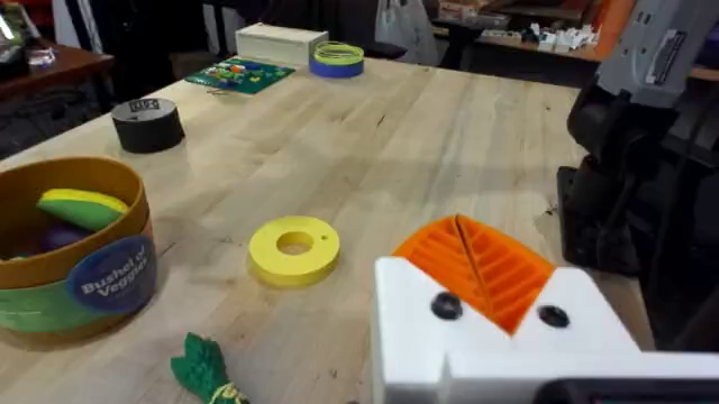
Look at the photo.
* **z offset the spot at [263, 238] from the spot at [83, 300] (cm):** 11.2
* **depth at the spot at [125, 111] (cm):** 58.2
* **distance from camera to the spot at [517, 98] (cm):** 80.3
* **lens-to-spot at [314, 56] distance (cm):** 88.1
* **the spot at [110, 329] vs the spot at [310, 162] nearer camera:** spot at [110, 329]
